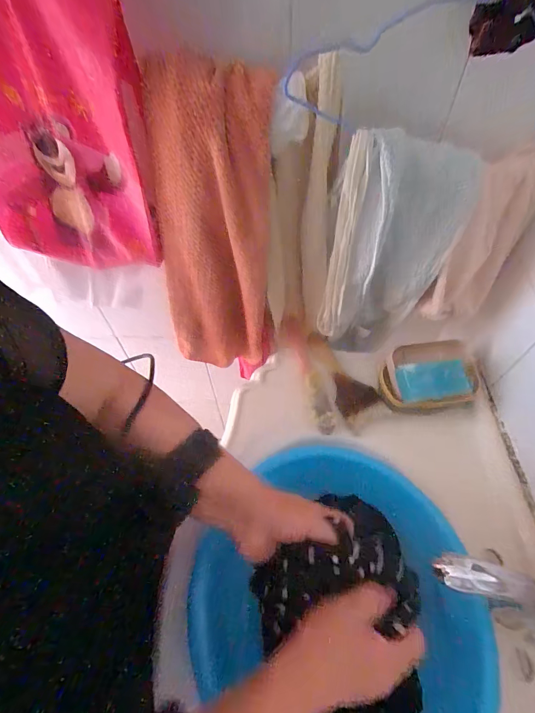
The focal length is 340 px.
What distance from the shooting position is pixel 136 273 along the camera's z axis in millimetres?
510

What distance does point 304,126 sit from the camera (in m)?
0.341

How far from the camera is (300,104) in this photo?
311 mm

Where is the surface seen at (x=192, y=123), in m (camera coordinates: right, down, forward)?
(-0.074, -0.233, 0.346)

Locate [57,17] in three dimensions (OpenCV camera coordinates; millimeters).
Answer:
(-181, -294, 305)

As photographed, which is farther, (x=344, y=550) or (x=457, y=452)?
(x=457, y=452)

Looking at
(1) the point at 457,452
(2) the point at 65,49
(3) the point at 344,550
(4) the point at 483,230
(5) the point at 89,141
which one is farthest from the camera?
(1) the point at 457,452

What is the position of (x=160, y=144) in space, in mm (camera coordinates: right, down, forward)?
(-114, -225, 369)

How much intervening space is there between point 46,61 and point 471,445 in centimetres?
68.4

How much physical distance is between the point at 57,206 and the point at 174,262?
6.12 inches

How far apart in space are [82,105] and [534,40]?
458 millimetres

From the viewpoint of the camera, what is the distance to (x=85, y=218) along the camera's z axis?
0.452m

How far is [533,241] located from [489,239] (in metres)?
0.080

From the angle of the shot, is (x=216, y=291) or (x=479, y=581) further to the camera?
(x=216, y=291)

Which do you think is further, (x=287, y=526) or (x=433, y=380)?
(x=433, y=380)

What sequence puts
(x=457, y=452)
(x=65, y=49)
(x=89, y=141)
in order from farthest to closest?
(x=457, y=452)
(x=89, y=141)
(x=65, y=49)

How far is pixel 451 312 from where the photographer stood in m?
0.545

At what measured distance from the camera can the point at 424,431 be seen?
1.708ft

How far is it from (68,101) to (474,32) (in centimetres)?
40.2

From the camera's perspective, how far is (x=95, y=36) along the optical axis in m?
0.314

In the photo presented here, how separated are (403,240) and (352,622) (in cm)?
40.2

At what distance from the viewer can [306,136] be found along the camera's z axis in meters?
0.357

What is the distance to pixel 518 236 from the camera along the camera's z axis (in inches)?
18.57
